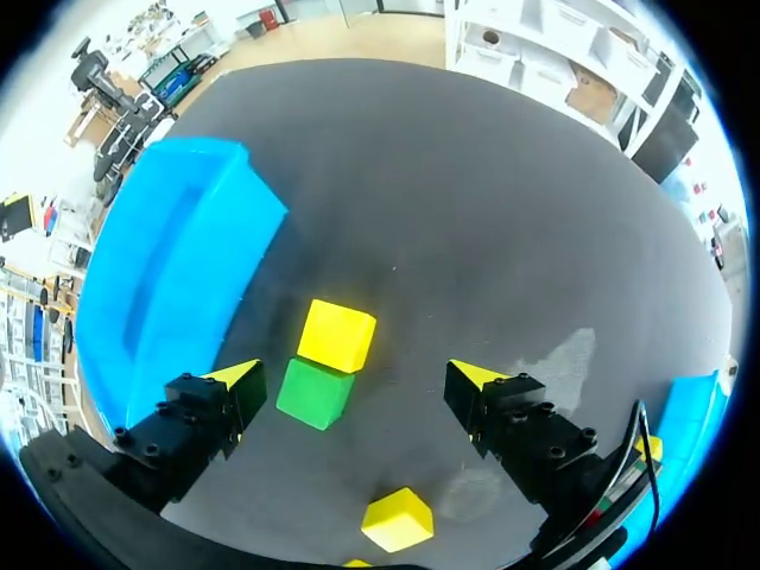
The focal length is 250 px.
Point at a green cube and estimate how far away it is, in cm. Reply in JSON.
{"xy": [315, 391], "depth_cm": 10.9}
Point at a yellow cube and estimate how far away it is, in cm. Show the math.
Pixel: (336, 337)
Endpoints: (328, 366), (345, 308)
Apparent size = sqrt((345 - 328)^2 + (366 - 308)^2) = 60 px
Physical size: about 2.9 cm
Depth = focal length * physical size / apparent size = 250 * 2.9 / 60 = 12.1 cm
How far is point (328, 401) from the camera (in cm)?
10.8
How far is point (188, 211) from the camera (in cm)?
19.8
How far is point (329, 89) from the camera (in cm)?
20.7
